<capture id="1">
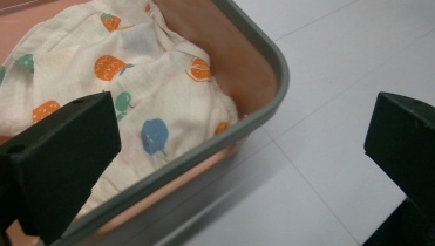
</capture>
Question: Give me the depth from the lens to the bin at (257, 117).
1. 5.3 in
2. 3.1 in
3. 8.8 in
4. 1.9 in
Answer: 1

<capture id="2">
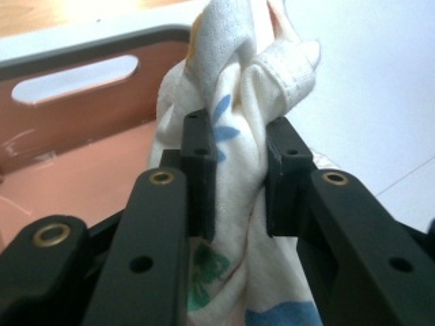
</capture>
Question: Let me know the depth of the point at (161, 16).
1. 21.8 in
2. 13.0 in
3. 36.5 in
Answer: 2

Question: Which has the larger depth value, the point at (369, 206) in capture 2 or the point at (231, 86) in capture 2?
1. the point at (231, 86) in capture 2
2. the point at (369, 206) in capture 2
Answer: 1

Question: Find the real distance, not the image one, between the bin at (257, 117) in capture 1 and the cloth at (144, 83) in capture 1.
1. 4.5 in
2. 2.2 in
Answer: 1

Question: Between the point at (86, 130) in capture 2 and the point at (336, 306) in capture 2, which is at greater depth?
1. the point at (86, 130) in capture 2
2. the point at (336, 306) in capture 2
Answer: 1

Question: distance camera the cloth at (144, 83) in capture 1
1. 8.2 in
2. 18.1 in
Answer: 1

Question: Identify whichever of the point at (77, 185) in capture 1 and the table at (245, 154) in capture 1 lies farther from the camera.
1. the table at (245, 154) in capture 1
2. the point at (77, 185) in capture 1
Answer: 1

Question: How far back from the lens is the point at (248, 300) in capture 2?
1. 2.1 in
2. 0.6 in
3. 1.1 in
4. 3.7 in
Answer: 4

